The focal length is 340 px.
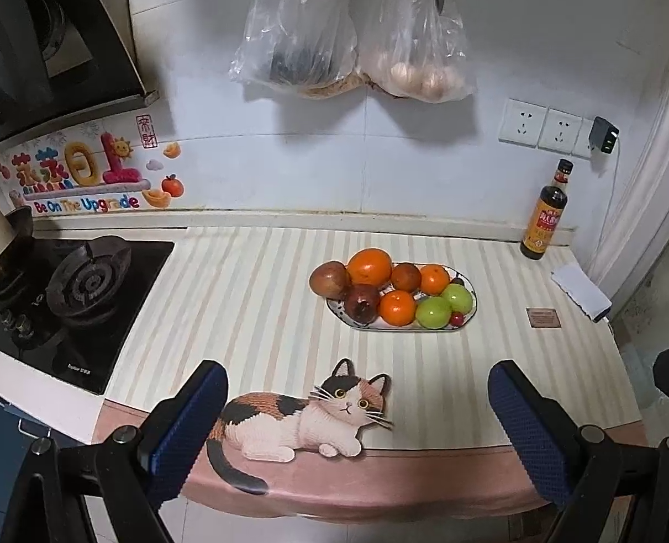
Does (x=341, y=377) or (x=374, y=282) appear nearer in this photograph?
(x=341, y=377)

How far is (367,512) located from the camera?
39.5cm

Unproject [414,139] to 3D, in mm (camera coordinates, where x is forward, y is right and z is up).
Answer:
(599, 149, 251)

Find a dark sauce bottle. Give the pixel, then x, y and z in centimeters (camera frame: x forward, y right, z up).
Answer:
[545, 216], at (60.8, 44.3, 11.5)

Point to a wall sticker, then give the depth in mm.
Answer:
(89, 179), 706 mm

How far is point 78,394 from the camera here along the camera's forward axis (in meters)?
0.47

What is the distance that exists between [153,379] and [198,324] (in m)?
0.14

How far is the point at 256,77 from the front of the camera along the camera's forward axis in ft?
1.37

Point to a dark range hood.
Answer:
(22, 46)

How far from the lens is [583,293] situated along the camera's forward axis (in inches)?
23.27

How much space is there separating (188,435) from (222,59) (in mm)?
621

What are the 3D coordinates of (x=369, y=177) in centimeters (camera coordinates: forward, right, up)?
(67.2, 7.0, 19.1)

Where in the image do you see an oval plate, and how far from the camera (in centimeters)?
(463, 324), 57.7 centimeters

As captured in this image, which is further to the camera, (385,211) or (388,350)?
(385,211)

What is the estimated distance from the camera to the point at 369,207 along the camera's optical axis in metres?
0.73

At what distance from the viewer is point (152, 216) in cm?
77.0

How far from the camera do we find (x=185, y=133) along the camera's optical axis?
618 millimetres

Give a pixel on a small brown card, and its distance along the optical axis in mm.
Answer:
[541, 317], 577 mm

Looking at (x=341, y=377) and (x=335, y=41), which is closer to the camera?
(x=335, y=41)

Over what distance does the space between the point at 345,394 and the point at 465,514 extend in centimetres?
28.3

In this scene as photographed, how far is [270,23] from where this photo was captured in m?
0.36

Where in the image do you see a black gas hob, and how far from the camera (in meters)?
[78, 300], 0.592 meters

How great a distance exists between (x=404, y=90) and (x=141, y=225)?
72.0 centimetres
